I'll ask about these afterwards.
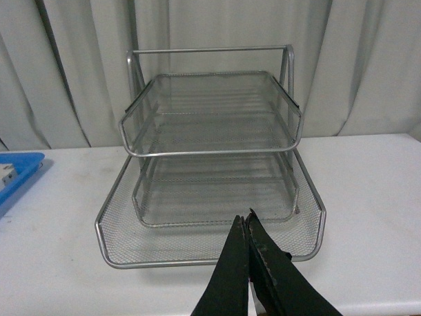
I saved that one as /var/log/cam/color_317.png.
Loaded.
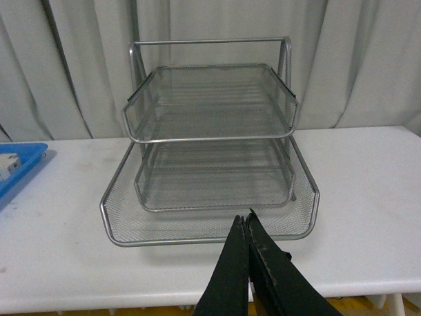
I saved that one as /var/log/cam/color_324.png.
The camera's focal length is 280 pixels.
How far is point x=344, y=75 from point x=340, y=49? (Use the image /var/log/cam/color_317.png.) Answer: It's about 0.062 m.
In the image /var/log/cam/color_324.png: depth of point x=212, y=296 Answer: 0.063 m from the camera.
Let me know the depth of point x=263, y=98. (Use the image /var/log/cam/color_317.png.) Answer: About 0.671 m from the camera.
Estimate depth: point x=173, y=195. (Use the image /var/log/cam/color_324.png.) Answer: The depth is 0.534 m.
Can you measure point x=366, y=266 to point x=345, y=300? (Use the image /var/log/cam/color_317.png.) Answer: It comes to 0.072 m.
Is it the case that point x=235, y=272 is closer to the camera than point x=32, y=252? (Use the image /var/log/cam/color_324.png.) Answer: yes
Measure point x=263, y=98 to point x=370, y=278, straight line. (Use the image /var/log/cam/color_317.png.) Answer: About 0.440 m, straight-line.
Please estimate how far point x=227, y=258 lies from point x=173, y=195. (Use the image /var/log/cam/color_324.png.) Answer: Looks like 0.467 m.
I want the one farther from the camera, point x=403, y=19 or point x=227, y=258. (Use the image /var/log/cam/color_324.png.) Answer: Point x=403, y=19 lies farther out.
